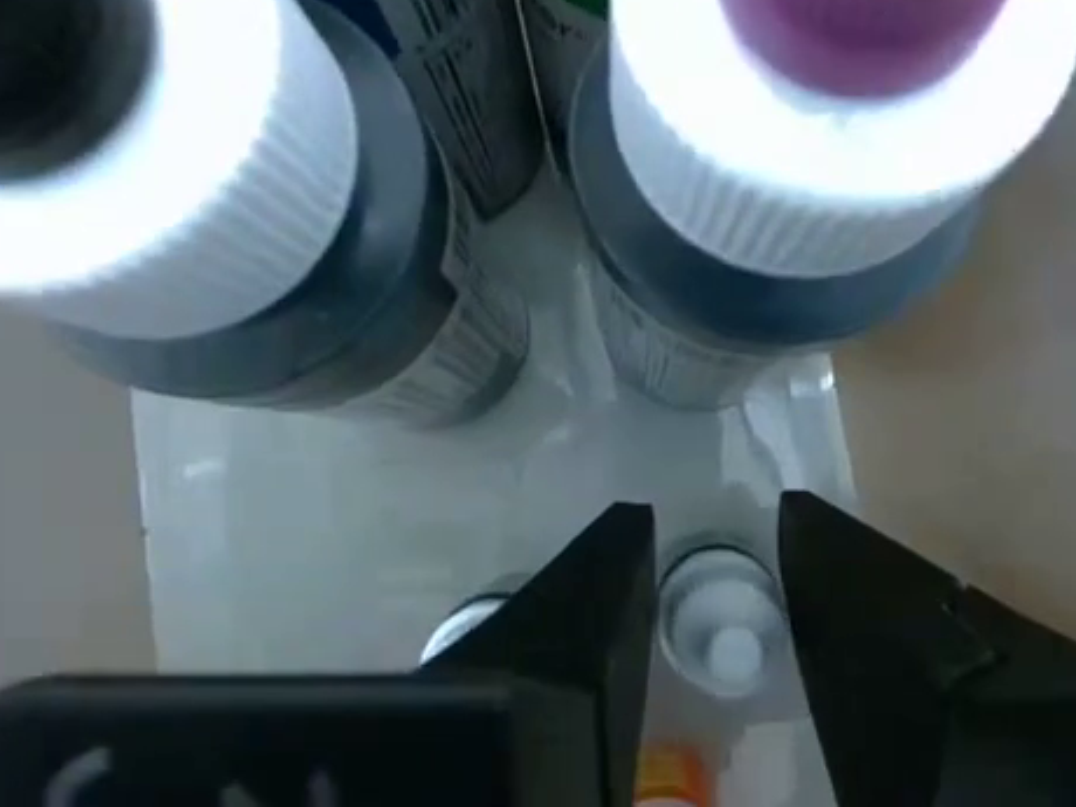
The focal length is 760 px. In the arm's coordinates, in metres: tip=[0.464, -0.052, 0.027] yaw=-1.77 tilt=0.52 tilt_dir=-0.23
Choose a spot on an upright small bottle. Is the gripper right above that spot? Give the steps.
Upright small bottle: pixel (716, 621)
Spot straight below the gripper: (703, 517)
Offset right in the picture ~ -0.001 m
Offset up in the picture ~ -0.014 m
Picture right, in the arm's axes = (cos(yaw), sin(yaw)) = (cos(-1.77), sin(-1.77)) = (-0.198, -0.980)
Picture up, in the arm's axes = (-sin(yaw), cos(yaw)) = (0.980, -0.198)
Move = offset right * picture right + offset up * picture up = -0.001 * (-0.198, -0.980) + (-0.014) * (0.980, -0.198) = (-0.014, 0.004) m
Goal = tip + move = (0.464, -0.052) + (-0.014, 0.004) = (0.450, -0.048) m
Distance to move = sqrt((-0.014)**2 + 0.004**2) = 0.015 m
Lined up (within 0.02 m)? 0.015 < 0.02, so yes
